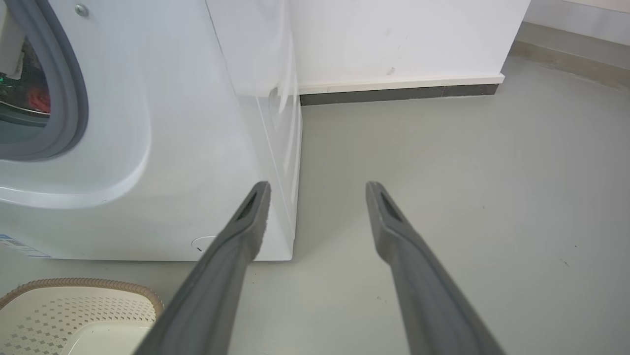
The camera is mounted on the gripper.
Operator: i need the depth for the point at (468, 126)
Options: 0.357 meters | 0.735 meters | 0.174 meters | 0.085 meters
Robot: 0.735 meters
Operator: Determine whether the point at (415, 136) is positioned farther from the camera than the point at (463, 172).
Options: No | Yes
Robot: Yes
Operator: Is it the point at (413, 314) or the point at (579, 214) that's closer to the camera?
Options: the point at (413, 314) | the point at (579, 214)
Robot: the point at (413, 314)
